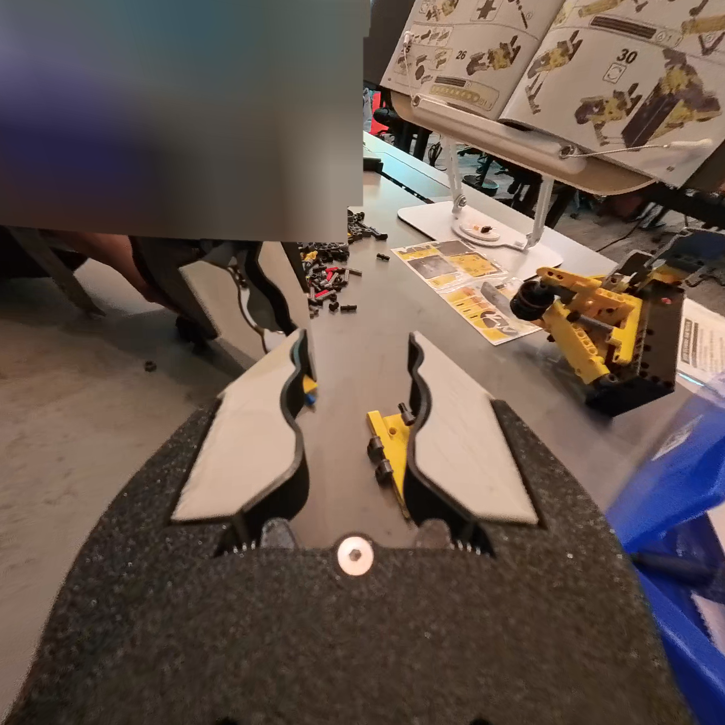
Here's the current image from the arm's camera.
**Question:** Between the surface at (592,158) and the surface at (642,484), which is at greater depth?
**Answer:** the surface at (592,158)

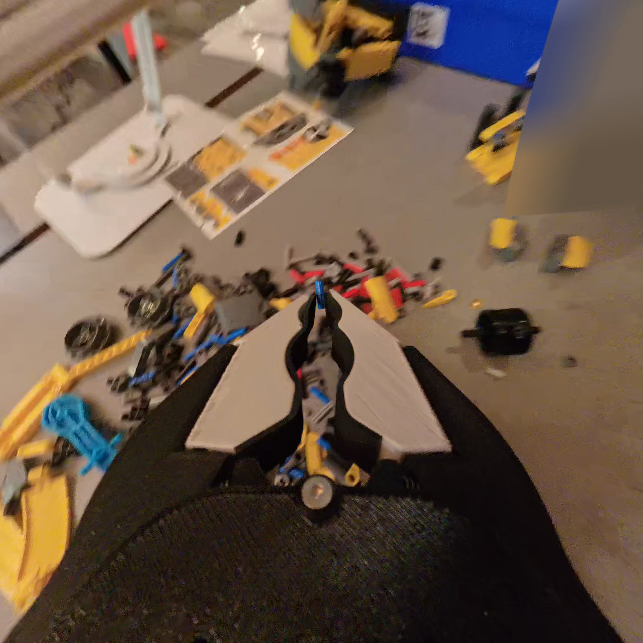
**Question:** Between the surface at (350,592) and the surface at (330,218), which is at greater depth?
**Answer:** the surface at (330,218)

